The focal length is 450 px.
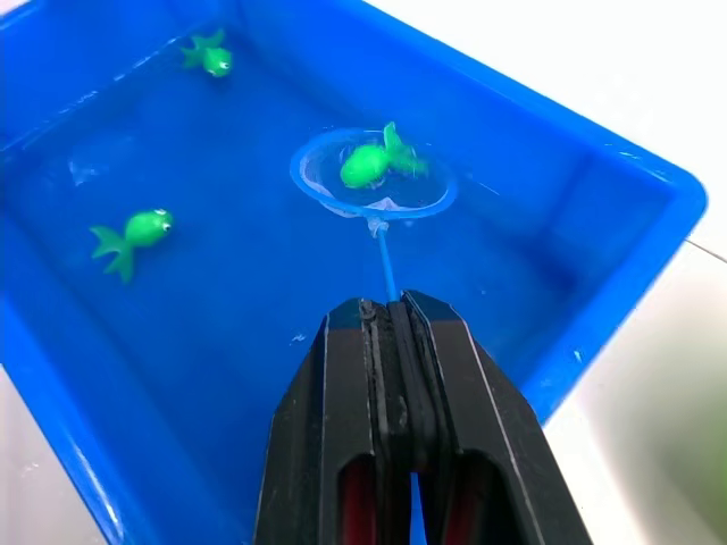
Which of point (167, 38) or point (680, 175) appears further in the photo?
point (167, 38)

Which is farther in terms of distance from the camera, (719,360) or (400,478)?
(719,360)

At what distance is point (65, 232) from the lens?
210 millimetres

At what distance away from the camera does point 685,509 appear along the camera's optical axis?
152 millimetres

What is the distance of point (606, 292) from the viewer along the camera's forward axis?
0.129 m

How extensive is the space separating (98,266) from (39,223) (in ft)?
0.151

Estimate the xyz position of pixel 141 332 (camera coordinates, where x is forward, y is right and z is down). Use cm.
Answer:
(18.4, -9.2, 2.6)

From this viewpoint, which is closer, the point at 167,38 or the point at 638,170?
the point at 638,170

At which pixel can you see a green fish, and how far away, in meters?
(369,165), 0.196 meters

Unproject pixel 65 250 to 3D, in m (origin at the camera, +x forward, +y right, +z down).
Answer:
(0.204, -0.139, -0.009)

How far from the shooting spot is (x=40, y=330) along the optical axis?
0.139 metres

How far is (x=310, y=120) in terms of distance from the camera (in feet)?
0.749

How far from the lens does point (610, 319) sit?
0.124 metres

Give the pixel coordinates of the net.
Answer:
(376,186)

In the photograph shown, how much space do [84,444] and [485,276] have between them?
0.149 m

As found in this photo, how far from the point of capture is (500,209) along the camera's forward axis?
19.2 cm

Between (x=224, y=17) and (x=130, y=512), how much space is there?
0.263 m

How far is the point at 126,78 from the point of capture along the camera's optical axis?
25.4 centimetres

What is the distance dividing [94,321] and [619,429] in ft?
0.705
